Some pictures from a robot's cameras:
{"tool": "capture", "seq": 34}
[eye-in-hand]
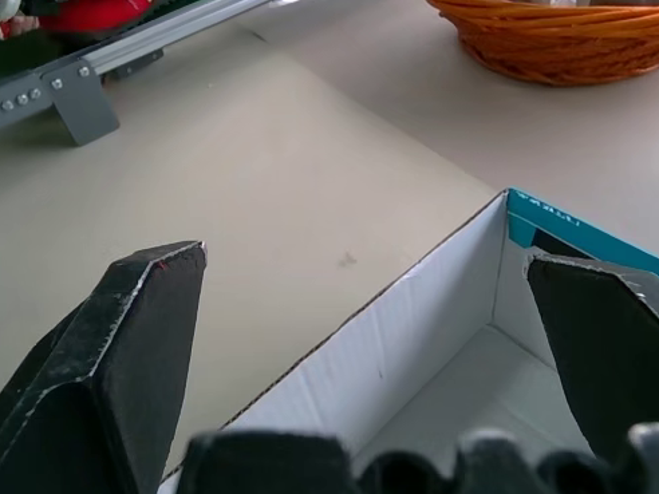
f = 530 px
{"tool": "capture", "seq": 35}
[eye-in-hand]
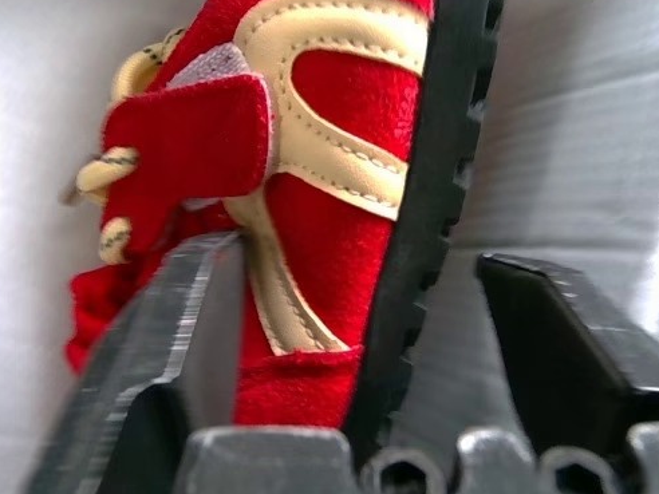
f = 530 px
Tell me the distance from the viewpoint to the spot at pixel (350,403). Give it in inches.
4 inches

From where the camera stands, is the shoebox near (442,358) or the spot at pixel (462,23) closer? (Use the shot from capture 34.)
the shoebox near (442,358)

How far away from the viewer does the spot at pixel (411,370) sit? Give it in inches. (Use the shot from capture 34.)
9 inches

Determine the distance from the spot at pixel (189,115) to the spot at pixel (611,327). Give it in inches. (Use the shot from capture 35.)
3 inches

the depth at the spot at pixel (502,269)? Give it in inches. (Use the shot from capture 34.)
9 inches

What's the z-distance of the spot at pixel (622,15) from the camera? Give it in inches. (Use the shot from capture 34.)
13 inches

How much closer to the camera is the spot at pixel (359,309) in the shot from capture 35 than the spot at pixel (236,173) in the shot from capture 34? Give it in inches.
12 inches

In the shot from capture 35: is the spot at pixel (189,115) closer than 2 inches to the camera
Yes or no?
no

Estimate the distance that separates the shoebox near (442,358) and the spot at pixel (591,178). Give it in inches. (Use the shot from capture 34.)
7 inches

